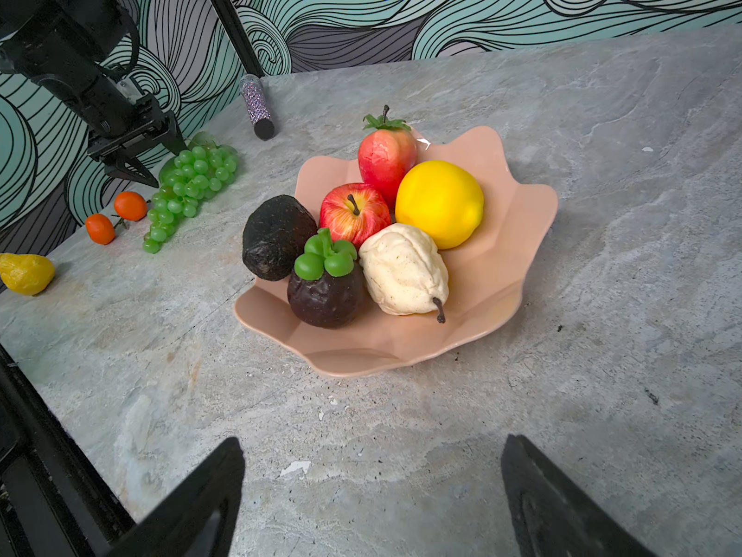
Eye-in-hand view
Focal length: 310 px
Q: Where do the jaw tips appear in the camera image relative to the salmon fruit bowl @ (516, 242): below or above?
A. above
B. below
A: B. below
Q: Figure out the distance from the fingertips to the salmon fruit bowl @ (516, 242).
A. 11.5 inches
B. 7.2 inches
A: B. 7.2 inches
